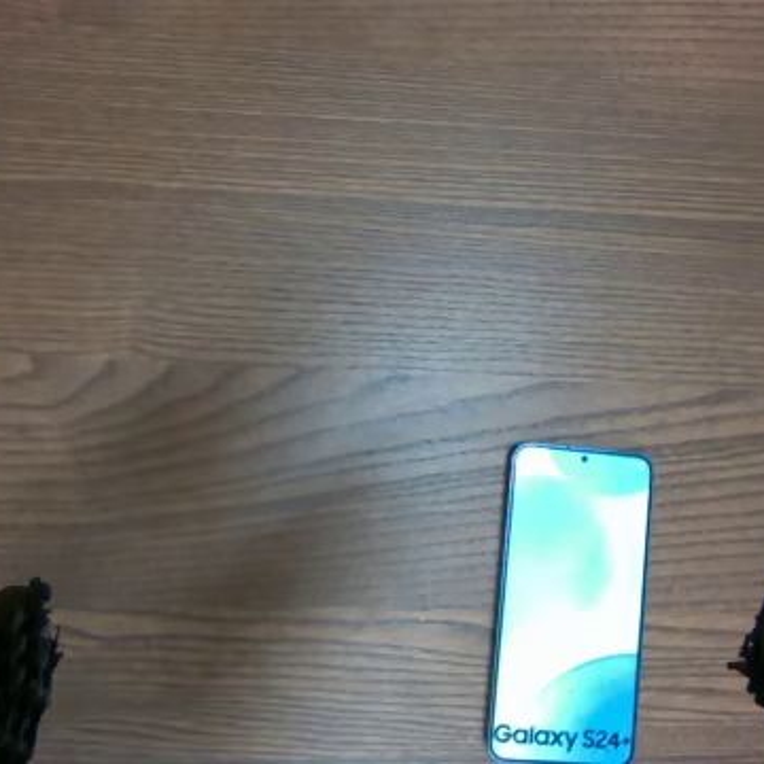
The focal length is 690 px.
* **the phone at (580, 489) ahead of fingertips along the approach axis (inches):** 8.7
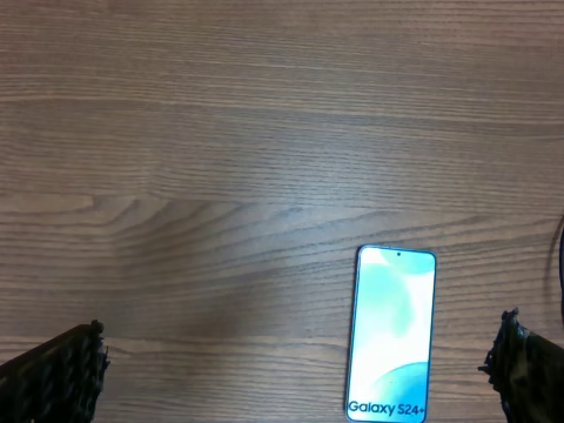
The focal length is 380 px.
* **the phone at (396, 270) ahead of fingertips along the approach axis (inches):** 8.7
